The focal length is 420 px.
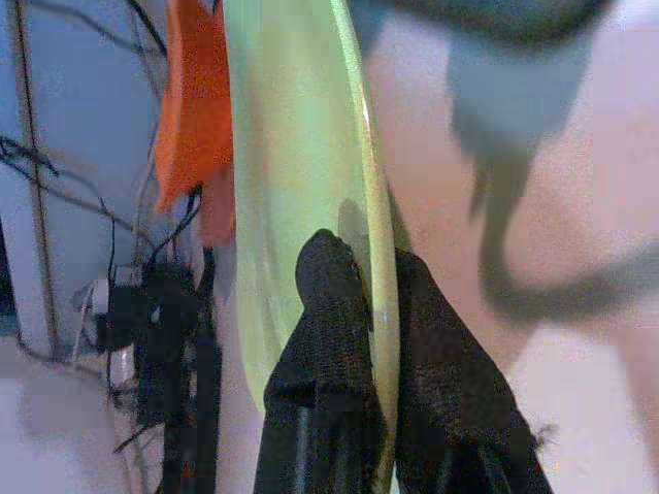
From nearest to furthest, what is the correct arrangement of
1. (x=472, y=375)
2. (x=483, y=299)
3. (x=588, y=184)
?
(x=472, y=375)
(x=588, y=184)
(x=483, y=299)

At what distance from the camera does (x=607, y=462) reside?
0.079 meters

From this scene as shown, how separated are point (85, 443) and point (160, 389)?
0.970 feet

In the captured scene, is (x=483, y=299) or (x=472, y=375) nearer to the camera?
(x=472, y=375)

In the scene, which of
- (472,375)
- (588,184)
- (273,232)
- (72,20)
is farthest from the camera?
(72,20)

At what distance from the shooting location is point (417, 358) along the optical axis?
6.2 centimetres

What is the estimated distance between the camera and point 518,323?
94mm

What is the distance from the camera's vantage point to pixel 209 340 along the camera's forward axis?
16.48 inches

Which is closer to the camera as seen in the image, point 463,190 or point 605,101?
point 605,101

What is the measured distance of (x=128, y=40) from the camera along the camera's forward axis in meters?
0.430

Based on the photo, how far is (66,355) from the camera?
2.171ft

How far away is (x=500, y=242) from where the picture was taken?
3.94 inches

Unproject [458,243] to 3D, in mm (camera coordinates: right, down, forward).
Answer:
(35, -1, 113)

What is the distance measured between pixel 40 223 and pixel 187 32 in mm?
406

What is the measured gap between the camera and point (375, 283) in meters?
0.068

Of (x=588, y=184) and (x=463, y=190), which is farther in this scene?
(x=463, y=190)

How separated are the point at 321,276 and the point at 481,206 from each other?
51 mm

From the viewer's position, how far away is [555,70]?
0.087 meters

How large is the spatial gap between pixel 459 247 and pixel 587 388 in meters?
0.045

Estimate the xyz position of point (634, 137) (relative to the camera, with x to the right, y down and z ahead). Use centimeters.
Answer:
(5.5, -2.0, 7.4)

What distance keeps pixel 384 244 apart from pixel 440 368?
0.022m

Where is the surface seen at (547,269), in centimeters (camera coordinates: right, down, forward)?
(4.7, 0.5, 8.9)

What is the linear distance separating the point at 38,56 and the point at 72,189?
15.6cm
